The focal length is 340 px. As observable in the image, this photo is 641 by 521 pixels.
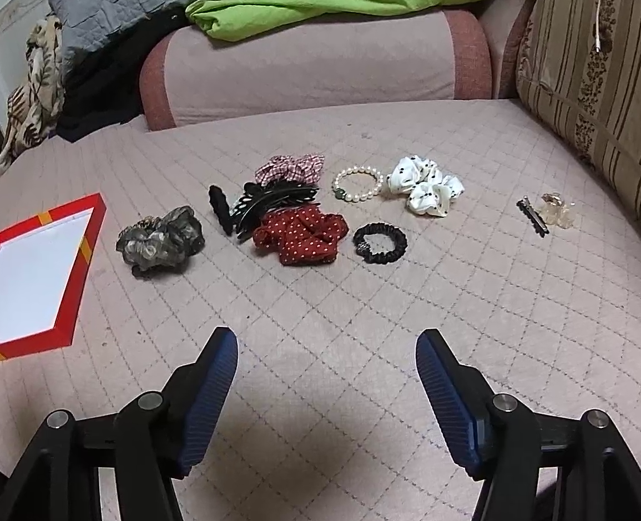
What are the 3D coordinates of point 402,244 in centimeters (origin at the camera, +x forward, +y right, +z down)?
(33.9, 8.3, -1.6)

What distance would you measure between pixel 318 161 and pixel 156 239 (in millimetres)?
227

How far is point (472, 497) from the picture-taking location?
0.180m

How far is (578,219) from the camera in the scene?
0.336 metres

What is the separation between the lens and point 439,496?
18.5 centimetres

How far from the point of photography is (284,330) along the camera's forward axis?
292 mm

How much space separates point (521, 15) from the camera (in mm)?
483

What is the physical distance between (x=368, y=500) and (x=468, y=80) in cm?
74.4

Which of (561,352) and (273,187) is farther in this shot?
(273,187)

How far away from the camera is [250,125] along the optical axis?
1.950ft

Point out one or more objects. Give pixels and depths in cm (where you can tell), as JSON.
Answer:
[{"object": "pink bolster", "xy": [315, 66], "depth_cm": 60.6}, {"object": "pink checked scrunchie", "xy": [289, 170], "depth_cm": 38.8}, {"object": "broad sofa seat", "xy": [332, 305], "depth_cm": 30.6}, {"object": "white pearl bracelet", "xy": [357, 186]}, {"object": "thin dark hair pin", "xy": [531, 216], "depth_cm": 34.6}, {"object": "small black scrunchie", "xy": [381, 243], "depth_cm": 35.6}]

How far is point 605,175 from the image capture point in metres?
0.374

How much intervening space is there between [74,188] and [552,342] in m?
0.762

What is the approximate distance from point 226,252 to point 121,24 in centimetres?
76.5

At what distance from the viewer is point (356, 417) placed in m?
0.231

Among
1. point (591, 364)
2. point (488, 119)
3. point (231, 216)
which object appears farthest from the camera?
point (488, 119)

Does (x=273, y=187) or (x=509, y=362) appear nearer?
(x=509, y=362)

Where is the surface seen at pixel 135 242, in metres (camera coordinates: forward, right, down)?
(0.311, -0.189, -0.017)
